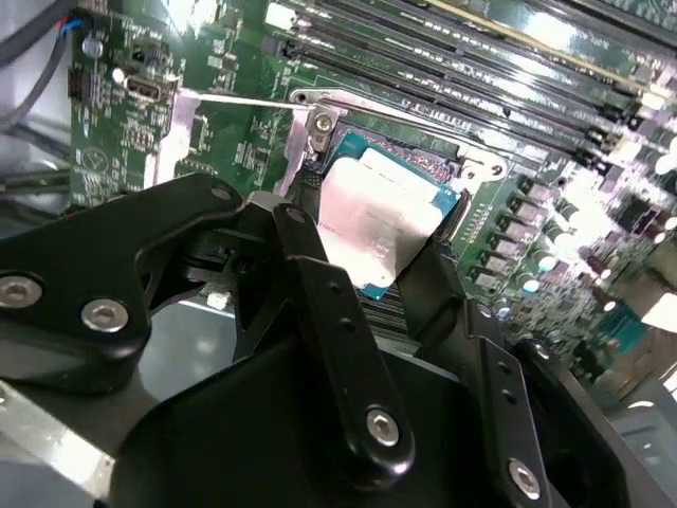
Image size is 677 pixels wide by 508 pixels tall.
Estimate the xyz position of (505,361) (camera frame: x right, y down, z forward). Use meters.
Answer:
(0.038, 0.025, 0.094)

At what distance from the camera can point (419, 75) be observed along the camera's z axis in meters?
0.171

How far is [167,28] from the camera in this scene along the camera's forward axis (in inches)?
6.60

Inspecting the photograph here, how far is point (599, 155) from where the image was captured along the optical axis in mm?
177

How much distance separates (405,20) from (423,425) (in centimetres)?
14.8

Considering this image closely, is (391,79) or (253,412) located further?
(391,79)

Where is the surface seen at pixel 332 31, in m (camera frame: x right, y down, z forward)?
(-0.002, -0.086, 0.163)

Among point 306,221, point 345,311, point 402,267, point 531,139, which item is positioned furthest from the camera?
point 531,139

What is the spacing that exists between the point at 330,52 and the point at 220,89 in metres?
0.050

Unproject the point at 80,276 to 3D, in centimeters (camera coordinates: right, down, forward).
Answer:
(-4.0, 0.4, 6.5)

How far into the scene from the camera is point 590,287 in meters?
0.224

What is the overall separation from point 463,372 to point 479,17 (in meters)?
0.138

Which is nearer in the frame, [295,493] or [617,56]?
[295,493]

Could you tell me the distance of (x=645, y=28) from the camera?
160 mm

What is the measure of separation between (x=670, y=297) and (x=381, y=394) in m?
0.193

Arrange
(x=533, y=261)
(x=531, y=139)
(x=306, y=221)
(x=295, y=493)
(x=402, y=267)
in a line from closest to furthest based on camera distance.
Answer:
(x=295, y=493) → (x=306, y=221) → (x=402, y=267) → (x=531, y=139) → (x=533, y=261)

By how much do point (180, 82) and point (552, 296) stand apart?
0.703ft

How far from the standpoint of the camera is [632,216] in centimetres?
19.8

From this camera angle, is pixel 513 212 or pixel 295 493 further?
pixel 513 212

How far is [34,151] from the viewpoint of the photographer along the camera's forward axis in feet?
0.695

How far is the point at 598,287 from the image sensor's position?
22.4cm

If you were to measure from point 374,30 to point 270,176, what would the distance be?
0.253ft

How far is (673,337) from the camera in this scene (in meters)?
0.206
